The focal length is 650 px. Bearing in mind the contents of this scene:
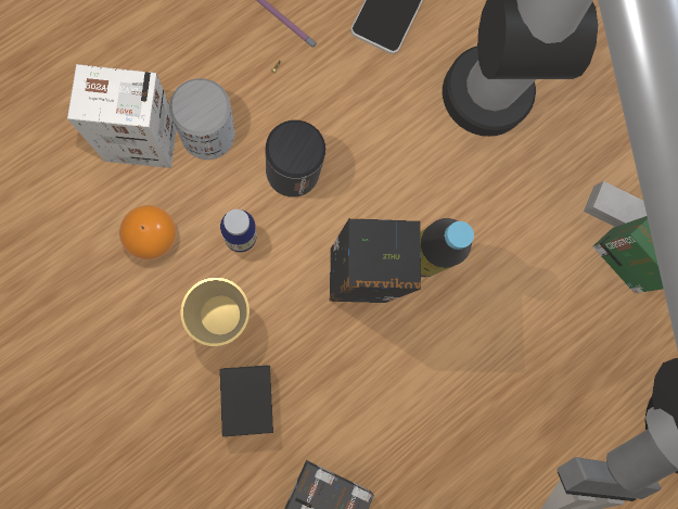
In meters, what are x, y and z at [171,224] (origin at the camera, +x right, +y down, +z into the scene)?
(-0.213, -0.039, 0.816)

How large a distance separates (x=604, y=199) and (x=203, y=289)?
55.9 centimetres

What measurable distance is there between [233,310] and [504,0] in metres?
0.501

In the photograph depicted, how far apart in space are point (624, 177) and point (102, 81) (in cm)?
72.0

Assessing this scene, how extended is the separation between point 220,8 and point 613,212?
624 mm

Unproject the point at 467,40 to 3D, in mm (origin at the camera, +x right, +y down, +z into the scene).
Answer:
(189, -316, 945)

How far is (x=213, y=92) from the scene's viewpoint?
779mm

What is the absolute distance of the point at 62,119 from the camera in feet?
2.837

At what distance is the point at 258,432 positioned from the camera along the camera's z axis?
2.607ft

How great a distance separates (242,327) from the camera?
0.765 metres

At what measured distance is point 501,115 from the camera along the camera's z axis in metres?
0.896

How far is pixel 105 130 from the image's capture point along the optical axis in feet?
2.394

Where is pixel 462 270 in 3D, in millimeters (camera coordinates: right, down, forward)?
(170, 22, 894)

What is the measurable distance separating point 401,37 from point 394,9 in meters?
0.045

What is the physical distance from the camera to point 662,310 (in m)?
0.916

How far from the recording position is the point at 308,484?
2.647ft

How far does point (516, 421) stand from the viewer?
2.863ft
